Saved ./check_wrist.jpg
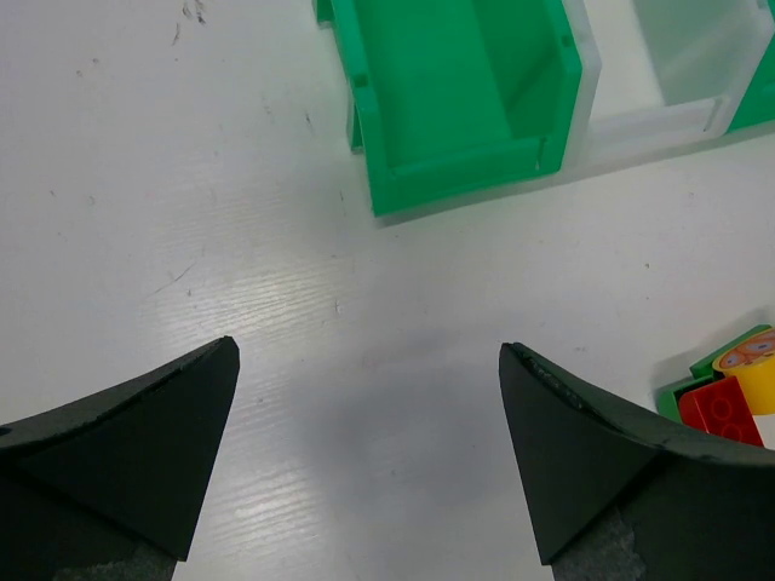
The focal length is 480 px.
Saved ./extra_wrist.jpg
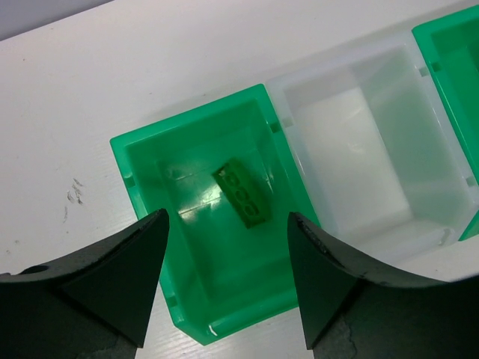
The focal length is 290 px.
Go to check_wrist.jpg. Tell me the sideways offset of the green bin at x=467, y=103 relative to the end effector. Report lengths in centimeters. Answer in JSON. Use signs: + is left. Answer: {"left_cm": -5.8}
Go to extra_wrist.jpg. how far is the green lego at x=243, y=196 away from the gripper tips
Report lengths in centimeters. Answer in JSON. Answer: {"result_cm": 12.2}
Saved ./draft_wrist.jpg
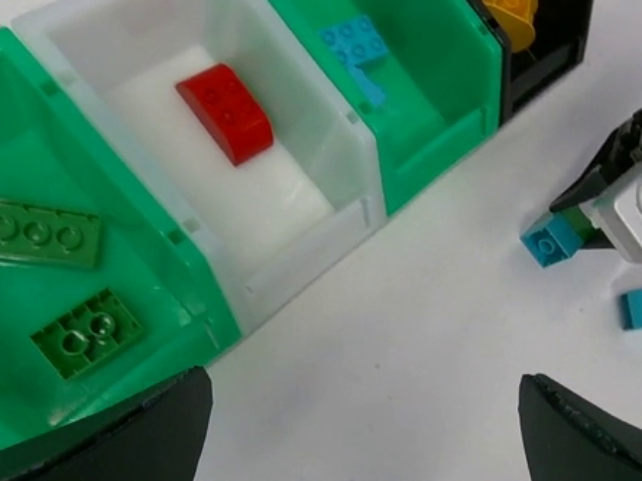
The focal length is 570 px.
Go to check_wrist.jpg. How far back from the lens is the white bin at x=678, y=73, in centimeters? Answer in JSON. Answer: {"result_cm": 32.0}
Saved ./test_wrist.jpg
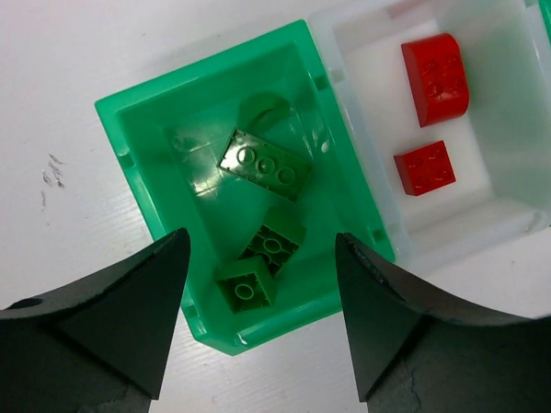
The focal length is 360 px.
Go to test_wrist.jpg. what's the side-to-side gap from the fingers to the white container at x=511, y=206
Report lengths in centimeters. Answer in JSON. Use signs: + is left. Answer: {"left_cm": -17.2}
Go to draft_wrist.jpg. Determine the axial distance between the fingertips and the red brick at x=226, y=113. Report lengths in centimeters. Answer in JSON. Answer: {"result_cm": 23.7}
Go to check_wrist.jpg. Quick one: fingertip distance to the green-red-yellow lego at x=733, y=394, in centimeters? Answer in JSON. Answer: {"result_cm": 25.4}
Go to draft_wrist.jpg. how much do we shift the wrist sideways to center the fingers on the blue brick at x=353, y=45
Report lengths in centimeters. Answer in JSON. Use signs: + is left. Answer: {"left_cm": 2.1}
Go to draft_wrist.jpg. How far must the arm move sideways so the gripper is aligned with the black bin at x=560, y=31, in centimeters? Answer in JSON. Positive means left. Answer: {"left_cm": -14.2}
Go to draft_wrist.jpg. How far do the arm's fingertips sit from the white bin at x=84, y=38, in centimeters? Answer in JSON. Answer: {"result_cm": 25.9}
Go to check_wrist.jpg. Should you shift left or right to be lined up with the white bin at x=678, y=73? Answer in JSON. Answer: {"result": "right"}
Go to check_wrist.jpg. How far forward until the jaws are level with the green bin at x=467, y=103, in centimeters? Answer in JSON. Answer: {"result_cm": 22.1}
